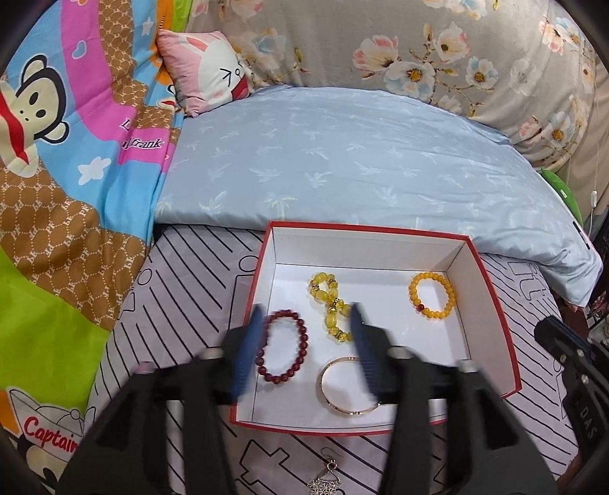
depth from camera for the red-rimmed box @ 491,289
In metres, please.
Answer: 0.178
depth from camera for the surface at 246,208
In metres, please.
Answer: 0.289
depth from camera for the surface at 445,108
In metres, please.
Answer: 0.779
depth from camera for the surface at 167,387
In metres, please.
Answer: 0.061
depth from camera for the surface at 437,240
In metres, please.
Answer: 0.232
